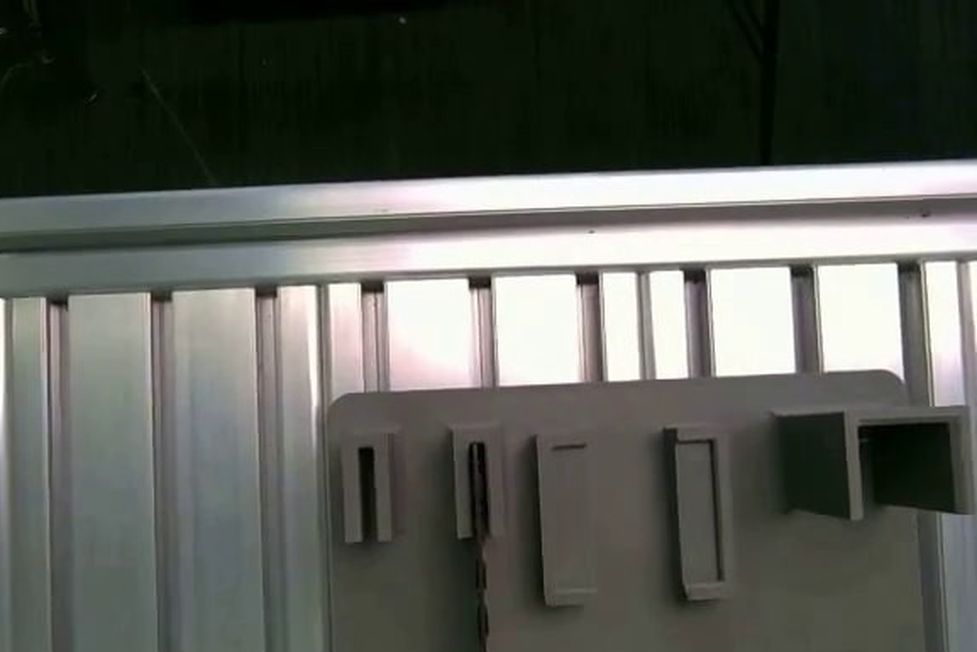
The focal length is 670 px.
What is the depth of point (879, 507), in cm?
23.7
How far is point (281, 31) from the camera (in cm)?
108.2
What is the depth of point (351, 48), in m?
1.079
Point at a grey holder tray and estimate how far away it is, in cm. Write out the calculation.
Position in the image: (700, 546)
Edge pixels: (333, 606), (920, 591)
Span in pixels = √((920 − 333)² + (606 − 591)²) = 587 px
Real span ≈ 20.9 cm
Distance = focal length × real span ÷ span in pixels = 670 × 20.9 ÷ 587 = 23.9 cm
